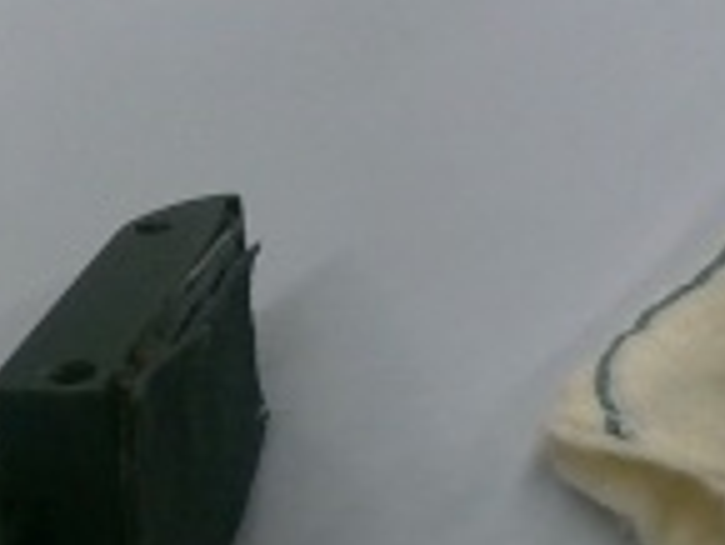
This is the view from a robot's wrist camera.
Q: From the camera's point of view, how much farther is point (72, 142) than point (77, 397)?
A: 5.8 cm
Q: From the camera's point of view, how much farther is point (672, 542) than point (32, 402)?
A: 2.3 cm
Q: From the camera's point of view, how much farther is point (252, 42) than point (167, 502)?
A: 5.9 cm
